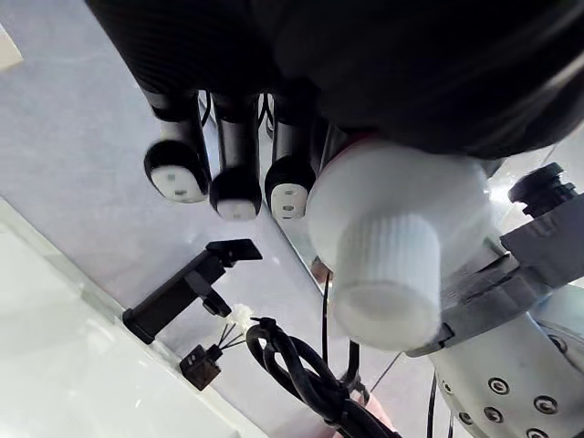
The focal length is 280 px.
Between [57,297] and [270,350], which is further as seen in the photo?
[57,297]

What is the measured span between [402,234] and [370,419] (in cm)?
13.2

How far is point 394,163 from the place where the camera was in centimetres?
6.6

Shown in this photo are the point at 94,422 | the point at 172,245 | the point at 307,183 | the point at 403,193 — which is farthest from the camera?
the point at 172,245

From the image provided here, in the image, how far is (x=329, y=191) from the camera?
73 mm

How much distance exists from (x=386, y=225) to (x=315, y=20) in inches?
1.68

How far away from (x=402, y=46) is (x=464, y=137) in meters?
0.024

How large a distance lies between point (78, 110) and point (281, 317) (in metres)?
0.469

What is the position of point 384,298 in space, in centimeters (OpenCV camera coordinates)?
(1.9, 1.5, 6.0)

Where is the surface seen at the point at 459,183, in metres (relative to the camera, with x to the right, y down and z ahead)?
(0.037, -0.010, 0.063)

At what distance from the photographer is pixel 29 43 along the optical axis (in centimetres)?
31.7

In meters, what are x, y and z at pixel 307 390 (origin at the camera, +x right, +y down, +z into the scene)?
(0.005, 0.084, 0.143)

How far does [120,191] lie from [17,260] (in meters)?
0.137

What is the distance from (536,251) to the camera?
14.0 centimetres

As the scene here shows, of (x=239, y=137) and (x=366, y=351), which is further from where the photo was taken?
(x=366, y=351)

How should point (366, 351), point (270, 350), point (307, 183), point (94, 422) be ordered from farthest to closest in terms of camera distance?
1. point (366, 351)
2. point (94, 422)
3. point (270, 350)
4. point (307, 183)

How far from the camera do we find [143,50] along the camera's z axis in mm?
62

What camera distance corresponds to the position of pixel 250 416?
546mm

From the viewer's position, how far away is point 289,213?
0.119 m

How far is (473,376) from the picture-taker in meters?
0.148

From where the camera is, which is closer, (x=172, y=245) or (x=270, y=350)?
(x=270, y=350)

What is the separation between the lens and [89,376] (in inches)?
12.68
